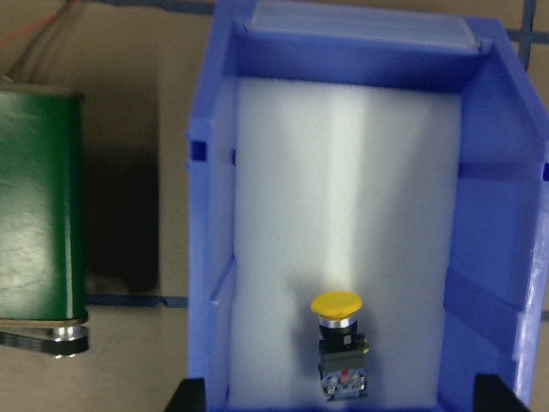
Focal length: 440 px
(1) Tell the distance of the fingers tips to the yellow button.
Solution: 17.8 cm
